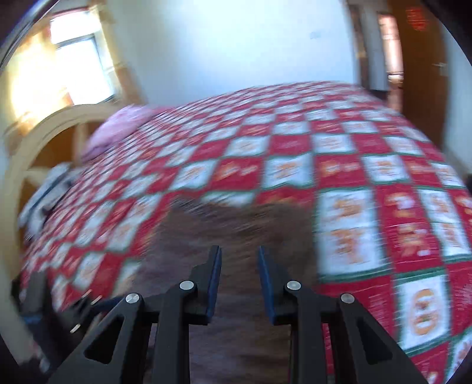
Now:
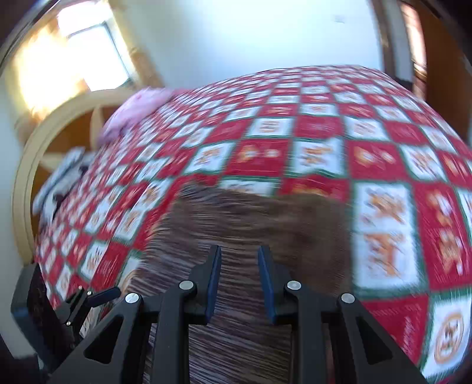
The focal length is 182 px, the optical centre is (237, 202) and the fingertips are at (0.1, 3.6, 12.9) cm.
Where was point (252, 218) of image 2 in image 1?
[233, 225]
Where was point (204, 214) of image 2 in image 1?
[192, 223]
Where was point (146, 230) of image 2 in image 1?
[139, 241]
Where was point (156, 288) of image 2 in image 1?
[155, 290]
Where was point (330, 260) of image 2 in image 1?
[300, 255]
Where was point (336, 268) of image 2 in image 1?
[305, 261]
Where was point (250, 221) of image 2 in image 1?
[232, 228]
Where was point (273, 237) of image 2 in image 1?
[252, 241]
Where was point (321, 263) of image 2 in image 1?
[293, 258]
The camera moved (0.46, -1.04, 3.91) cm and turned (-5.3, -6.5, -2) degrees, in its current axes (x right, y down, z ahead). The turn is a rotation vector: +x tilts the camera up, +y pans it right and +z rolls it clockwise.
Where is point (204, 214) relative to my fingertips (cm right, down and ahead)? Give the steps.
Same point in image 1: (192, 223)
Lens distortion: too large to triangulate
Depth ~ 20.1 cm
Right of the camera = (x - centre x) * depth / focal length = (204 - 237) * 20.1 / 182 = -3.6 cm
Down from the camera = (y - centre y) * depth / focal length = (214 - 202) * 20.1 / 182 = 1.3 cm
Offset = (right, down, depth) - fingertips = (-3.6, 1.3, 20.1) - (0.1, 3.6, 12.9) = (-3.7, -2.3, 7.2) cm
Between the fingers? no
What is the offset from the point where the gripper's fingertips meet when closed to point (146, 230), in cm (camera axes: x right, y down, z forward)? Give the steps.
Same point in image 1: (139, 241)
Lens distortion: too large to triangulate
Depth ~ 25.3 cm
Right of the camera ~ -14.2 cm
Down from the camera ~ 4.3 cm
Offset = (right, down, depth) - fingertips = (-14.2, 4.3, 25.3) - (0.1, 3.6, 12.9) = (-14.3, 0.7, 12.4) cm
Between the fingers? no
